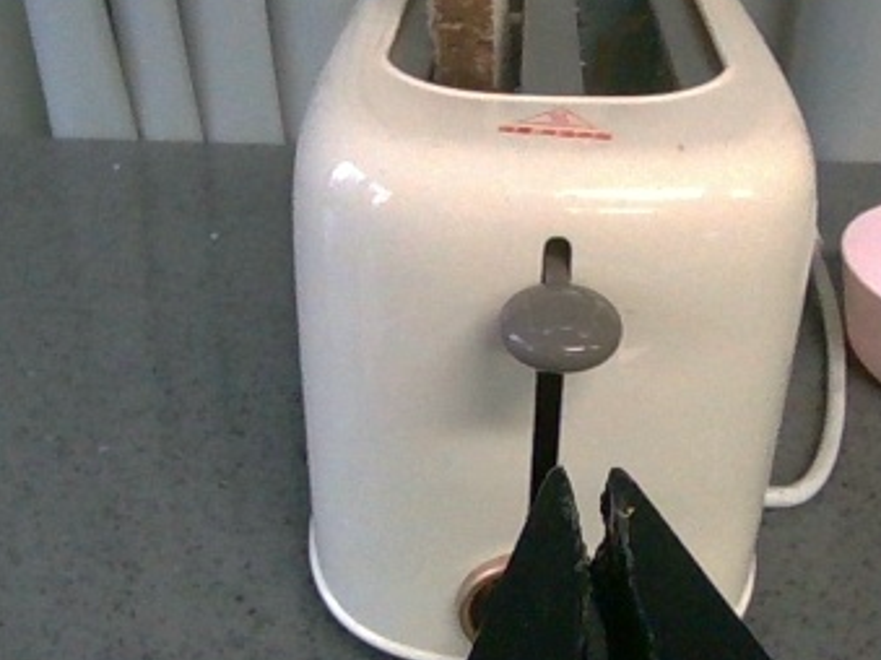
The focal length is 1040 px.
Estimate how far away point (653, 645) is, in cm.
7.4
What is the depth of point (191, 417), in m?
0.383
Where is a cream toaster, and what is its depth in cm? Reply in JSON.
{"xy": [552, 271], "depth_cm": 20.5}
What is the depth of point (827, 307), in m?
0.434
